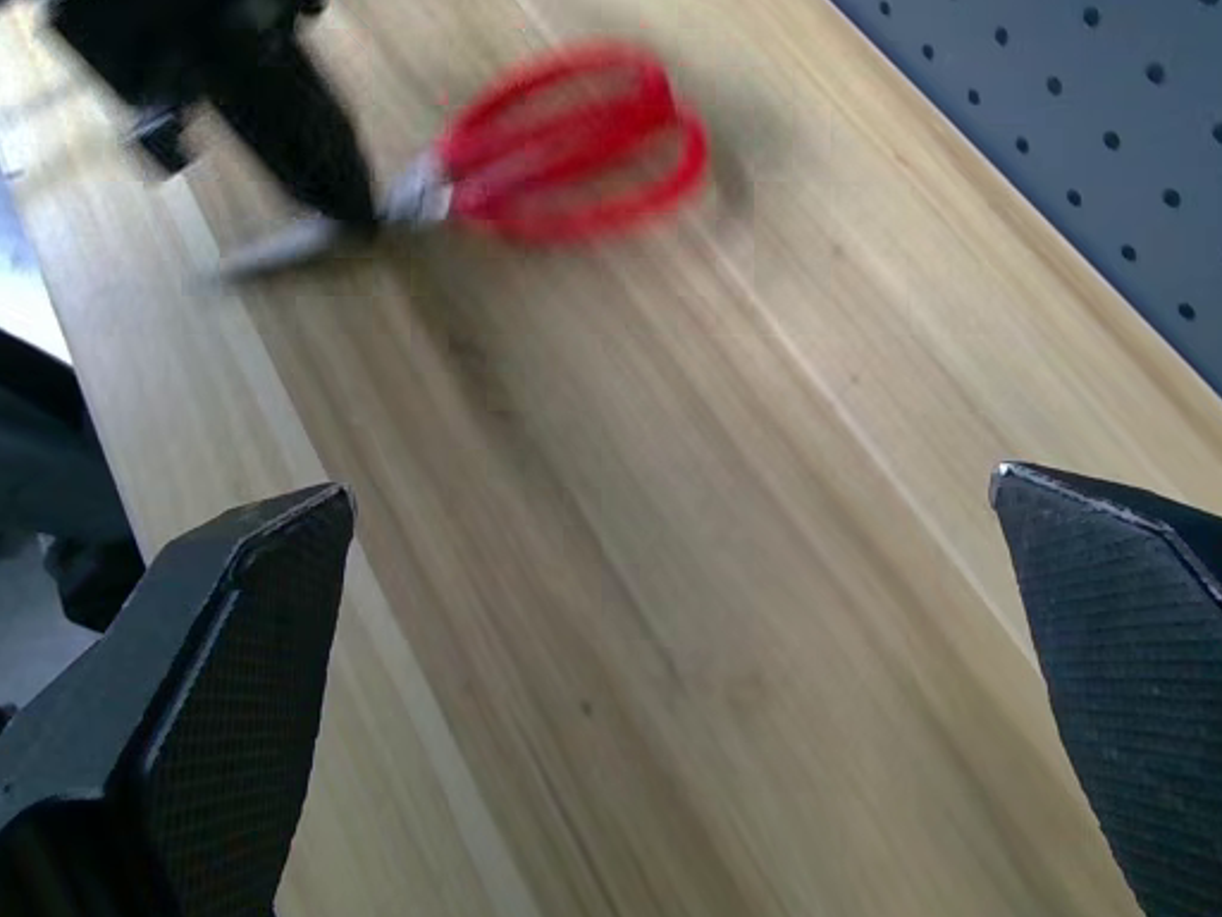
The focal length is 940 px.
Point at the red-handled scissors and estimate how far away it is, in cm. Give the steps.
Location: (583, 115)
Edges: (387, 198), (690, 111)
Span in the image = sqrt((690 - 387)^2 + (198 - 111)^2) = 315 px
Physical span: about 10.8 cm
Distance = focal length * physical span / span in the image = 940 * 10.8 / 315 = 32.2 cm
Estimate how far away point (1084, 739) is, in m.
0.09
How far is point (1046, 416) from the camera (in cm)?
26.9
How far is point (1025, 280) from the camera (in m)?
0.29
